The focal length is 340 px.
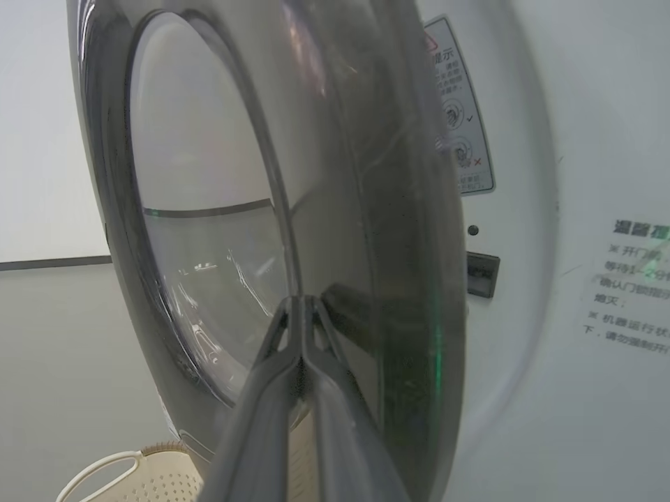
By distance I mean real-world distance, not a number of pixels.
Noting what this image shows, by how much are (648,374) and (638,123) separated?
0.265 ft

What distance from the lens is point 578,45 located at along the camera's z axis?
108mm

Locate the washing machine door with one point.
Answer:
(387, 208)

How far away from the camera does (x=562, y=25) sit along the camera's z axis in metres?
0.11

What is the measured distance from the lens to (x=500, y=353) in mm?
161

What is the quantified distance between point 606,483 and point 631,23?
0.16 meters

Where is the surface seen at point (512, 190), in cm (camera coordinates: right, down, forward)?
(6.8, -2.4, 14.2)

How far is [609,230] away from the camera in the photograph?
0.384 ft

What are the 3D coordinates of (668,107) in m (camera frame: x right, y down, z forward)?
(0.092, -0.040, 0.101)

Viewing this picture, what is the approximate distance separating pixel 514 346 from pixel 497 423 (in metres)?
0.04

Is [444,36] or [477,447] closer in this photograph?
[444,36]

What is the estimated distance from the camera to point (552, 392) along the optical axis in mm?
143

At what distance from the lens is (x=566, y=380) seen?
0.14 metres

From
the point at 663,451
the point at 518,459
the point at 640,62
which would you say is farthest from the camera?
the point at 518,459

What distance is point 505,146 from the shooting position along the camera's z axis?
138 millimetres

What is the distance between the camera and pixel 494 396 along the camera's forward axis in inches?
6.52

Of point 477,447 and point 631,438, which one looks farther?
point 477,447

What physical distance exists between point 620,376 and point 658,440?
0.03m
